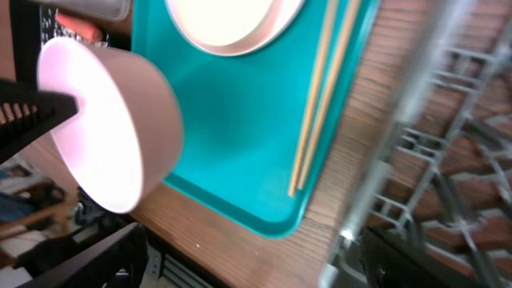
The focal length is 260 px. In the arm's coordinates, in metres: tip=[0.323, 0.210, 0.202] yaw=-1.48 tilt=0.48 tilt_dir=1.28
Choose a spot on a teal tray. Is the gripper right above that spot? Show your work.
Teal tray: at (241, 92)
Where the gripper would land: (340, 132)
Gap right in the image ≈ -0.120 m
Gap up in the image ≈ 0.038 m
Image right, in the arm's axes = (cos(yaw), sin(yaw)) = (cos(-1.48), sin(-1.48)) = (0.091, -0.996)
Image up, in the arm's axes = (-sin(yaw), cos(yaw)) = (0.996, 0.091)
Move = gap right · image right + gap up · image up = -0.120 · (0.091, -0.996) + 0.038 · (0.996, 0.091) = (0.027, 0.123) m
Target = tip + move = (0.323, 0.210) + (0.027, 0.123) = (0.350, 0.333) m
Length of the move = √(0.027² + 0.123²) = 0.126 m
Lined up (within 0.02 m)? 0.126 ≥ 0.02, so no
